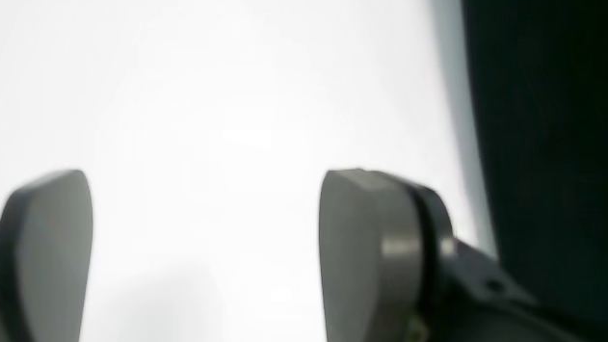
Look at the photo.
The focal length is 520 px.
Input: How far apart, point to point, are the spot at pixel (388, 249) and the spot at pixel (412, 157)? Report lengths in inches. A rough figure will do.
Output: 5 in.
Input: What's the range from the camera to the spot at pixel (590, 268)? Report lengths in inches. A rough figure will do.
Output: 7 in.
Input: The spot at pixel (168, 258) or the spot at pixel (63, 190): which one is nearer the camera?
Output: The spot at pixel (63, 190).
